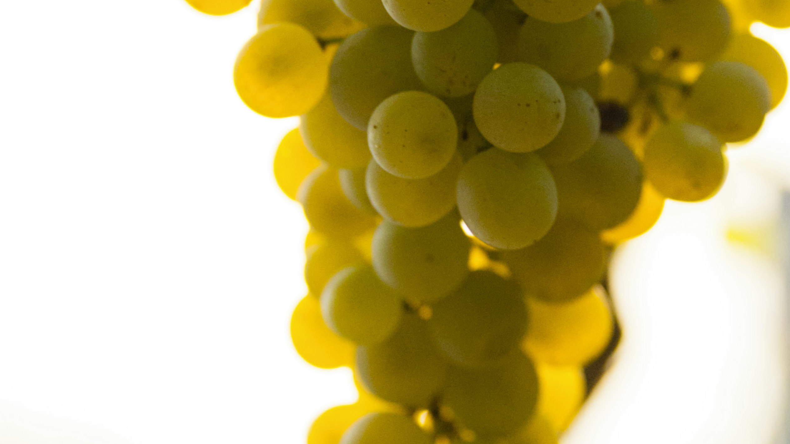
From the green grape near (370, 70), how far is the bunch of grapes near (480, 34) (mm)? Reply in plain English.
In the real scene, the green grape near (370, 70) and the bunch of grapes near (480, 34) are separated by 17 millimeters, point to point.

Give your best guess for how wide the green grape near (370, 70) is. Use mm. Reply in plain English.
The green grape near (370, 70) is approximately 16 millimeters in width.

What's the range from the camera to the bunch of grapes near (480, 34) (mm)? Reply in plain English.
The depth at the bunch of grapes near (480, 34) is 203 millimeters.

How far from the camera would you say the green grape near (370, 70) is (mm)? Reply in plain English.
The depth at the green grape near (370, 70) is 204 millimeters.

